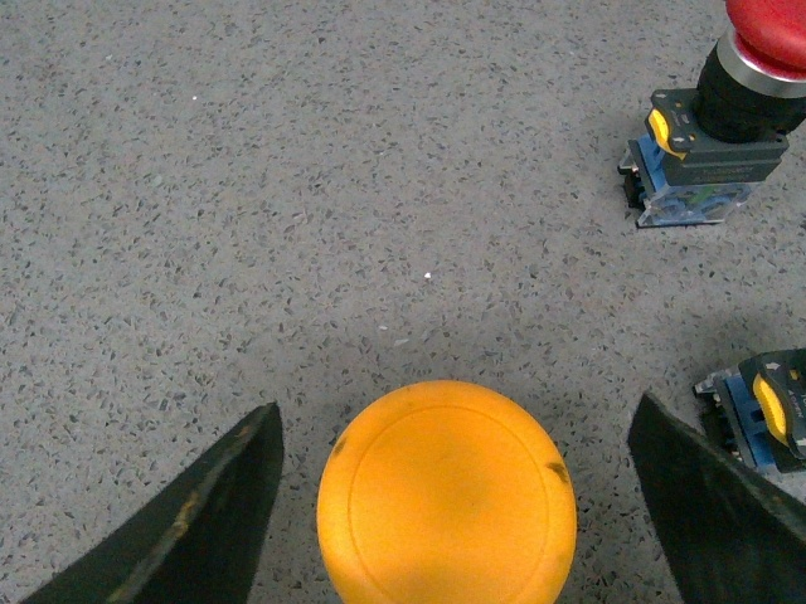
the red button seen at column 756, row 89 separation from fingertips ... 11.6 centimeters.
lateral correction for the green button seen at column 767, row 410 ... Right: 7.7 centimeters.
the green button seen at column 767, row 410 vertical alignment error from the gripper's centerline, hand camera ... Down: 1.3 centimeters.
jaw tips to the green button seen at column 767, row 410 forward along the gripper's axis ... 1.1 centimeters.
